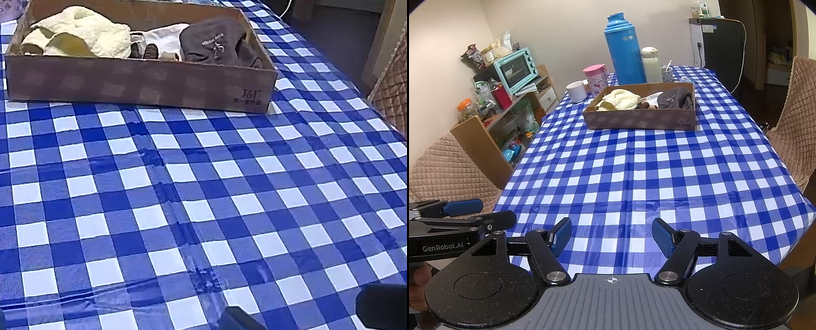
Question: Taking depth into account, what's the distance between the spot at pixel (397, 193) and the table at (101, 205)? Use a full sentence.
Answer: The distance from the spot at pixel (397, 193) to the table at (101, 205) is 36.1 centimetres.

Question: Taking depth into account, what's the distance between the cardboard box at (139, 80) and the spot at pixel (360, 329)? Use a full sentence.
Answer: The distance from the cardboard box at (139, 80) to the spot at pixel (360, 329) is 37.6 centimetres.

Question: Taking depth into account, what's the distance between the spot at pixel (344, 39) and the spot at pixel (376, 141)? Use a full sentence.
Answer: The distance from the spot at pixel (344, 39) to the spot at pixel (376, 141) is 264.9 centimetres.

Question: Taking depth into account, what's the distance between the spot at pixel (102, 82) and the spot at pixel (126, 95)? Use a full sentence.
Answer: The distance from the spot at pixel (102, 82) to the spot at pixel (126, 95) is 3.7 centimetres.

